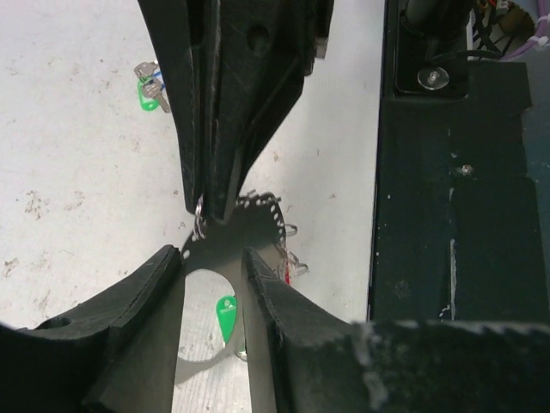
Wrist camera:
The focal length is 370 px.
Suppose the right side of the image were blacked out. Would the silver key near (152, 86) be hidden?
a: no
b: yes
a
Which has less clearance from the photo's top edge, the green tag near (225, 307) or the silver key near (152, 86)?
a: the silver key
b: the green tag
a
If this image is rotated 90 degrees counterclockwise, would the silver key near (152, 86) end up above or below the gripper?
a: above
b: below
b
